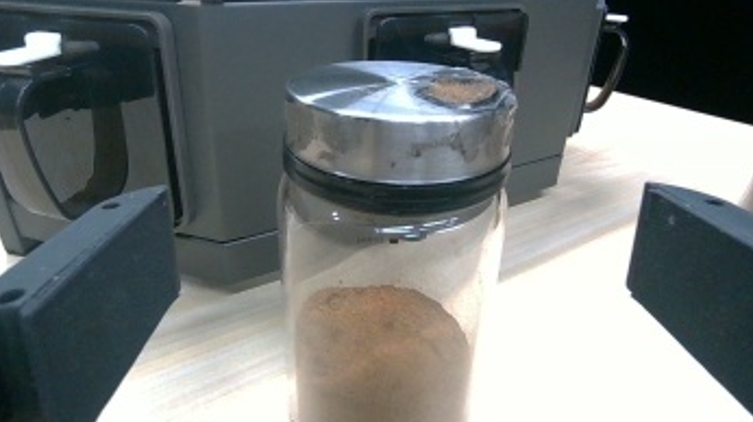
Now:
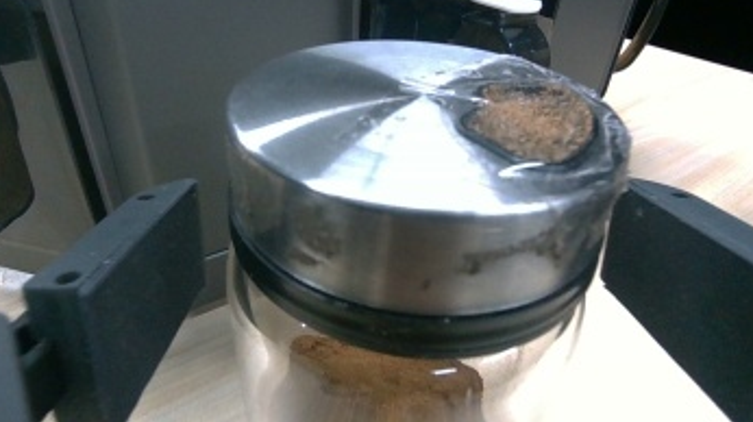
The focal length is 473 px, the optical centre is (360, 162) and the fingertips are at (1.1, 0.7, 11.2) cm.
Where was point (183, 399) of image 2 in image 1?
[229, 346]
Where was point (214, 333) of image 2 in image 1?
[252, 304]
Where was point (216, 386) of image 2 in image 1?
[253, 338]
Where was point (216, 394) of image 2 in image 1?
[253, 344]
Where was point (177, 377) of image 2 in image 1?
[223, 332]
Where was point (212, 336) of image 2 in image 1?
[250, 306]
